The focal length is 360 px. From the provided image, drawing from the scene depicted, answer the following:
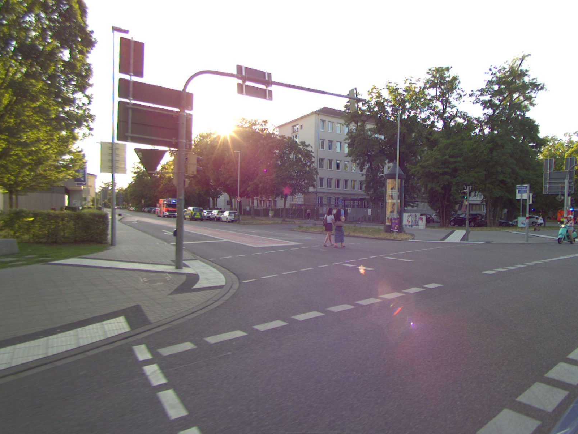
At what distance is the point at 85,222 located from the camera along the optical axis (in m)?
14.6

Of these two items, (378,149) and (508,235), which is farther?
(378,149)

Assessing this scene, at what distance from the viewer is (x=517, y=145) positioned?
34435mm

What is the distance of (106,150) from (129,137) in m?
6.74

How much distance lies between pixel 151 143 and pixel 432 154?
33.0m

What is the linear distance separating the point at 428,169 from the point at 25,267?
112 ft

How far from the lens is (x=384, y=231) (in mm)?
25976

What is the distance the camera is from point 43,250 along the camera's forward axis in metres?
12.0

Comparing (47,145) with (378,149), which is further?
(378,149)

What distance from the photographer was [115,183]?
1504cm

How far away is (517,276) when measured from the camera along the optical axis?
8.37m

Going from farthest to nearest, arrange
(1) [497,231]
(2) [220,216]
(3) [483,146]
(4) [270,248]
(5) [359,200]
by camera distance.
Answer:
1. (5) [359,200]
2. (2) [220,216]
3. (3) [483,146]
4. (1) [497,231]
5. (4) [270,248]

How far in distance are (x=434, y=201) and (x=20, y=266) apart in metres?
38.2

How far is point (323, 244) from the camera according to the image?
53.6ft

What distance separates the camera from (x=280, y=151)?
44592 mm

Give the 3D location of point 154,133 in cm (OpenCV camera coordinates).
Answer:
(-358, -214, 975)

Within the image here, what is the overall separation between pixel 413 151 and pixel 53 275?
56547 mm

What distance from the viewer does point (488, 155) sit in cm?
3398

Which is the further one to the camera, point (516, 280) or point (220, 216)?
point (220, 216)

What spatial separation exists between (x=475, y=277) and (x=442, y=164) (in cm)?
3137

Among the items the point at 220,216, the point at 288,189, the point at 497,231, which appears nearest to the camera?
the point at 497,231

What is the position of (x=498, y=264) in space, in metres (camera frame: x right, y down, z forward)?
(6.22, 1.35, 10.35)

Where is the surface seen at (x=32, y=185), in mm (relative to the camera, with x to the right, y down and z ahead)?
(-19310, -2323, 28064)
